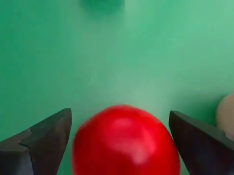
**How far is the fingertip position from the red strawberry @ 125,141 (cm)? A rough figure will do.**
About 3 centimeters.

